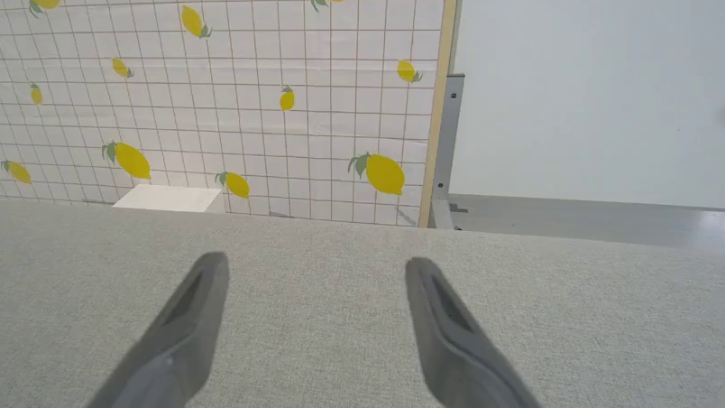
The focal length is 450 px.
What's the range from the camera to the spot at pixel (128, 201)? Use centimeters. 95.4 centimeters.
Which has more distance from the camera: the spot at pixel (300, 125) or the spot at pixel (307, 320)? The spot at pixel (300, 125).
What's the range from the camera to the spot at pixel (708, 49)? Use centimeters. 99.9 centimeters.
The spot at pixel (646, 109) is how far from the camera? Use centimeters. 106.4 centimeters.
